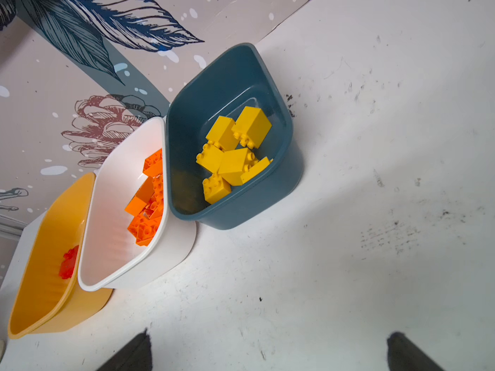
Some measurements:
<question>What is the separation between the fingertips and the white tub at (104,264)? I need it in inches.</question>
<answer>13.5 in</answer>
<question>Gripper pointing at the yellow brick at (253,124) with under 0.74 in of offset from its axis?</question>
<answer>nope</answer>
<question>Q: lateral offset of the dark teal plastic tub at (234,84) from the end effector's fingertips. I need it in inches.</question>
<answer>left by 2.1 in</answer>
<question>how far away is the yellow brick at (253,124) from the camera in this shot
I need it in inches.</question>
<answer>12.2 in</answer>
<question>Tool tip moves 7 in along its heading. Still short of the dark teal plastic tub at (234,84) afterwards?</question>
<answer>yep</answer>
